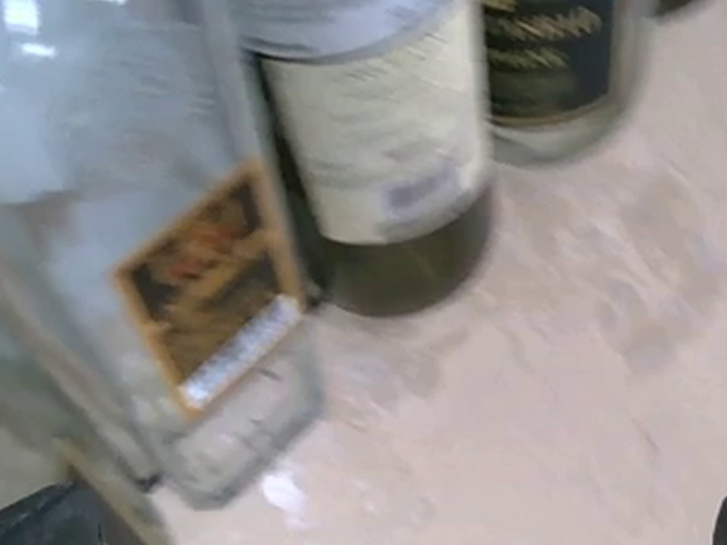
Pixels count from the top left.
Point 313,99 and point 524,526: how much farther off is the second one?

It's 6.3 in farther away.

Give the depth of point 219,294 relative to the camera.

I'd say 10.4 in.

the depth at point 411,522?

Roughly 16.2 in.

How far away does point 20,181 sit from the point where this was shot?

About 8.2 in from the camera.

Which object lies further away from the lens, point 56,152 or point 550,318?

Point 550,318 is the farther one.

